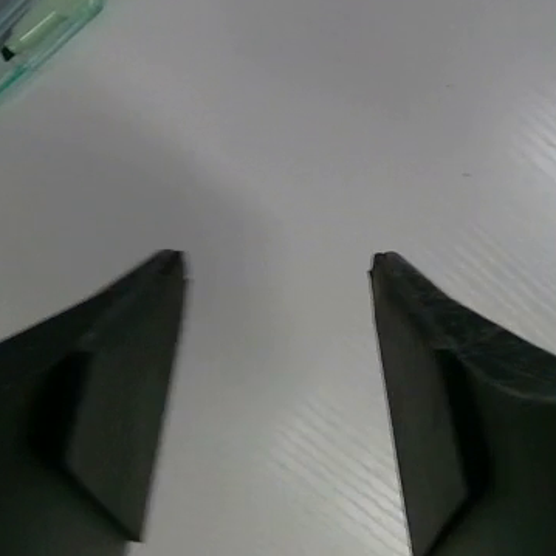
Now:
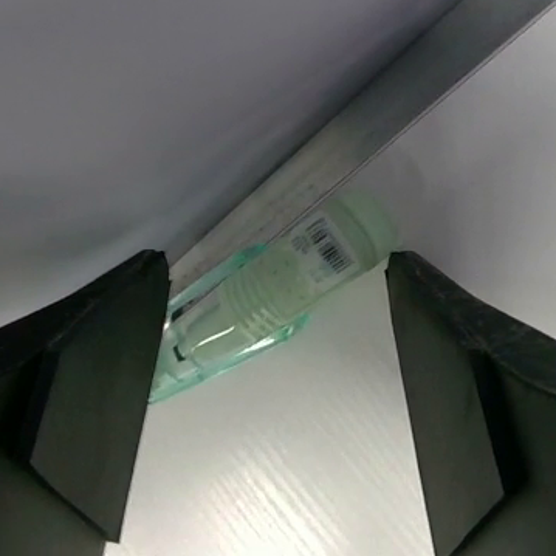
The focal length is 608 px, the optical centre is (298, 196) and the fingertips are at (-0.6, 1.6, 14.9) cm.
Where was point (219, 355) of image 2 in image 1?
[40, 41]
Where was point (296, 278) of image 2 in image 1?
out of view
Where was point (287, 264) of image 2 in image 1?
out of view
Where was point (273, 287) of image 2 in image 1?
out of view
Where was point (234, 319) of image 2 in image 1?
[53, 3]
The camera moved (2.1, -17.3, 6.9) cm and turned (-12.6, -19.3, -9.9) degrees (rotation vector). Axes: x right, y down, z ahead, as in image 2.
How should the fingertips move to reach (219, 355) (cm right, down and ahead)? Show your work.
Match in image 1: (40, 41)
Lens distortion: small
With the camera's turn undone = (40, 41) rotated by (12.6, 19.3, 9.9) degrees = (288, -121)
Shift in y = -121 - 355 = -476 px
Pixels from centre = -121 - 196 = -317 px
Depth = (focal length * move down - pixels from centre * move ahead) / shift = (608 * (-17.3) - (-317) * 6.9) / (-476) = (-10518.4 - (-2187.3)) / (-476) = -8331.1 / (-476) = 17.5 cm
Right of the camera = (x - centre x) * depth / focal length = (219 - 298) * 17.5 / 608 = -2.3 cm
Down from the camera = (y - centre y) * depth / focal length = (355 - 196) * 17.5 / 608 = 4.6 cm
From the fingertips = (right, down, depth) - fingertips = (-2.3, 4.6, 17.5) - (-0.6, 1.6, 14.9) = (-1.7, 3.0, 2.6) cm
Would closing now pinch that exact spot? no
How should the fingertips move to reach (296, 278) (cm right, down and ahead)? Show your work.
Match in image 1: out of view, so can't triangulate
Depth ≈ 15.6 cm
Right of the camera = (x - centre x) * depth / focal length = (296 - 298) * 15.6 / 608 = -0.1 cm
Down from the camera = (y - centre y) * depth / focal length = (278 - 196) * 15.6 / 608 = 2.1 cm
From the fingertips = (right, down, depth) - fingertips = (-0.1, 2.1, 15.6) - (-0.6, 1.6, 14.9) = (0.5, 0.5, 0.7) cm
Would closing now pinch that exact spot? yes
